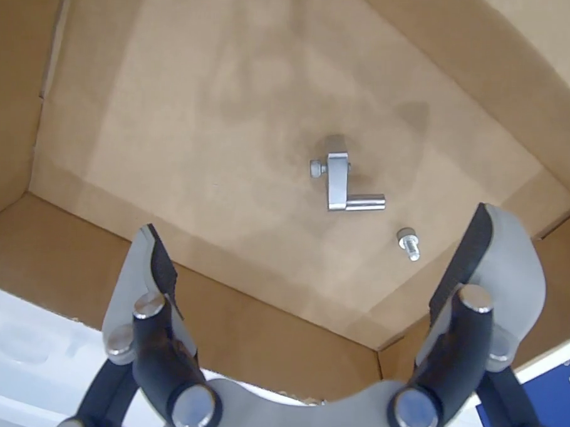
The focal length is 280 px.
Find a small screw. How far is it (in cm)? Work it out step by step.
Pixel: (406, 238)
Opposite edges: (402, 228), (417, 259)
Apparent size = √((417 - 402)² + (259 - 228)²) = 34 px
True size ≈ 2.3 cm
Depth = focal length · true size / apparent size = 280 · 2.3 / 34 = 18.9 cm
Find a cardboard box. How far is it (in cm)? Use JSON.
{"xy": [119, 61], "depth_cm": 14.3}
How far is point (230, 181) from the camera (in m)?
0.179
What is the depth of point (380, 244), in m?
0.207
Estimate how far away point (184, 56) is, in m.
0.143
